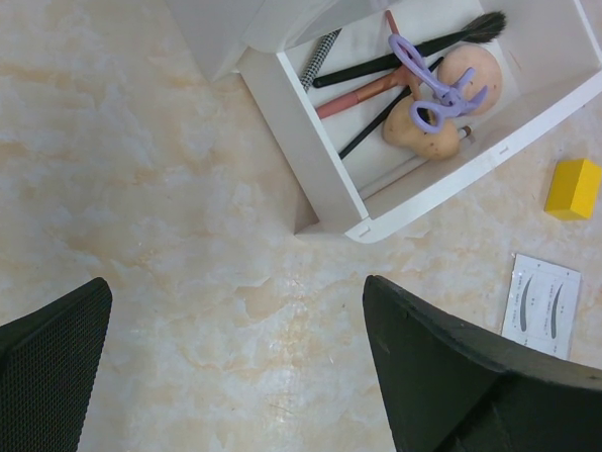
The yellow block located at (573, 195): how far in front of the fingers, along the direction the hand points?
190 mm
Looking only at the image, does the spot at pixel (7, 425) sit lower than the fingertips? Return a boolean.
true
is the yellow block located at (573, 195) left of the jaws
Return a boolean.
false
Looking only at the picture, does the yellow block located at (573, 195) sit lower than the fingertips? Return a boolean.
false
